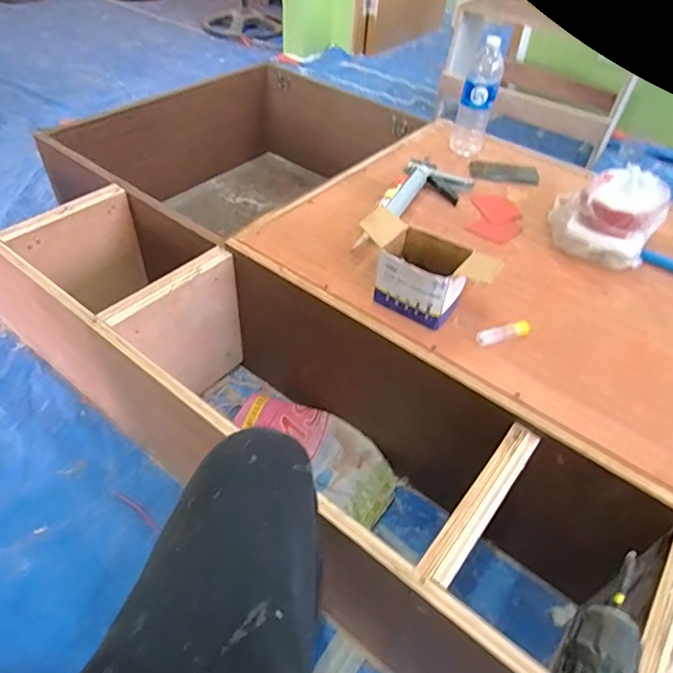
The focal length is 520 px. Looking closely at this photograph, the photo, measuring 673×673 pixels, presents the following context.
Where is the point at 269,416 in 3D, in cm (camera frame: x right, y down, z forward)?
(-13.7, 16.3, 104.9)

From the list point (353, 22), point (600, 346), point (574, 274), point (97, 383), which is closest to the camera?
point (600, 346)

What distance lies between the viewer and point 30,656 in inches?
29.88

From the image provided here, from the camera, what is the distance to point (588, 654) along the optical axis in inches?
12.09

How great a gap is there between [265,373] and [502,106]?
171.5 centimetres

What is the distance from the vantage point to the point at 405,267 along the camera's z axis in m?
0.784

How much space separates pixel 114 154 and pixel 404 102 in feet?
4.356

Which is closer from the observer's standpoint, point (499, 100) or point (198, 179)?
point (198, 179)

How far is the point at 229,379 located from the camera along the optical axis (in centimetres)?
115.4

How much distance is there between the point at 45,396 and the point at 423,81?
2.142 metres

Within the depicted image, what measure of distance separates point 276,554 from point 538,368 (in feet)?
1.623

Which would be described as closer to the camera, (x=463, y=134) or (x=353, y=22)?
(x=463, y=134)

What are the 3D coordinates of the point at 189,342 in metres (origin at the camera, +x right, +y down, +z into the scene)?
(-0.284, 0.012, 0.995)

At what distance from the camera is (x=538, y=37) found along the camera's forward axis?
1.985m

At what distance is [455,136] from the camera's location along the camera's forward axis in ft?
4.139

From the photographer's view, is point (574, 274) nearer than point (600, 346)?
No

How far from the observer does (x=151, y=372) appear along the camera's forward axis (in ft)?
2.527

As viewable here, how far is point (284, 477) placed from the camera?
49.0cm

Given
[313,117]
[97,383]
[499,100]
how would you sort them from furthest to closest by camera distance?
[499,100], [313,117], [97,383]

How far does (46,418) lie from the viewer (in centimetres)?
105.4

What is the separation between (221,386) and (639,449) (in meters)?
0.800

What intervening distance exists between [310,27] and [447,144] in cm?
153.9

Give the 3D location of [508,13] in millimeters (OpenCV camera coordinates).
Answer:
(607, -1142, 1821)
